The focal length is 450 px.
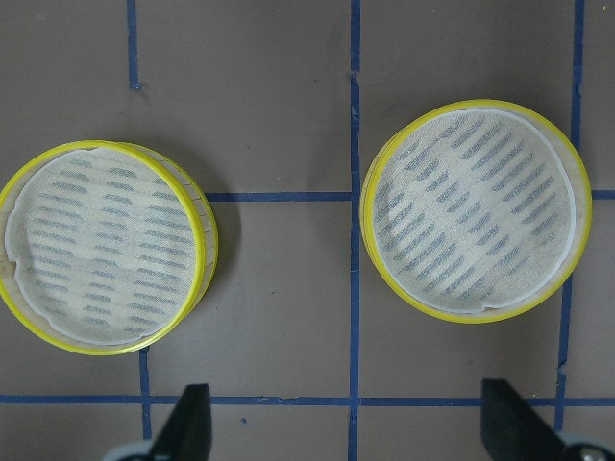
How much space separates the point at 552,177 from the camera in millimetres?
462

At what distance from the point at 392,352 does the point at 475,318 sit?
11.0 centimetres

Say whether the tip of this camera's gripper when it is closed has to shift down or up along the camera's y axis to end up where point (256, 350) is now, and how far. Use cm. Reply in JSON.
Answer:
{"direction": "down", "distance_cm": 8.1}

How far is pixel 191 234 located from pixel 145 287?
0.258 feet

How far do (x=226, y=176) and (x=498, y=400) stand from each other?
16.12 inches

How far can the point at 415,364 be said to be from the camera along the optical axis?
0.513m

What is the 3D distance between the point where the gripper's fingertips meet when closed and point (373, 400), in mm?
390

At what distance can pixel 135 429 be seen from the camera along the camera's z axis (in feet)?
1.744

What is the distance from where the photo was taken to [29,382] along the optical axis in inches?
20.83

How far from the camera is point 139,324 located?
19.38 inches

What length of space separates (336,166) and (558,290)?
285 millimetres

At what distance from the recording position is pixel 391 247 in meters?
0.473

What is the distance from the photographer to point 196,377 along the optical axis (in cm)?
52.2

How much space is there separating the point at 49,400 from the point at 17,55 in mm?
400

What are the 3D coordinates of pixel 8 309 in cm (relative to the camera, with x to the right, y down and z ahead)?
(-35.2, 9.3, 52.0)

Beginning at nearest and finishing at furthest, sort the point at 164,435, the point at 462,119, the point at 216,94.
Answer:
1. the point at 164,435
2. the point at 462,119
3. the point at 216,94

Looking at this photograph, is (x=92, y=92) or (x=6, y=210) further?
(x=92, y=92)

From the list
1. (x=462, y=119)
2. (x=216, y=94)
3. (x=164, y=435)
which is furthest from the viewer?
(x=216, y=94)

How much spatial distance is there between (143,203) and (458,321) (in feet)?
1.150

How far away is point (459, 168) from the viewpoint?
467mm

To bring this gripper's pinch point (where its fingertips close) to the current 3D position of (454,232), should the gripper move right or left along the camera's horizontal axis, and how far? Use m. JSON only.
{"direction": "right", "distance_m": 0.141}

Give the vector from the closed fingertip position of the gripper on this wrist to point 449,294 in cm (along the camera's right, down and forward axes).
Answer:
(13.7, 1.1, 31.8)

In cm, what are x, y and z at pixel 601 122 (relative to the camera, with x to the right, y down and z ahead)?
(31.5, -11.7, 48.1)

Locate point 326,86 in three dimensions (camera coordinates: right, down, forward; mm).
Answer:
(18, -156, 485)

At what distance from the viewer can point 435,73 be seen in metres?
0.481

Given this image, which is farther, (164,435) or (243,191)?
(243,191)

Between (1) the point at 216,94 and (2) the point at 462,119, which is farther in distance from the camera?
(1) the point at 216,94
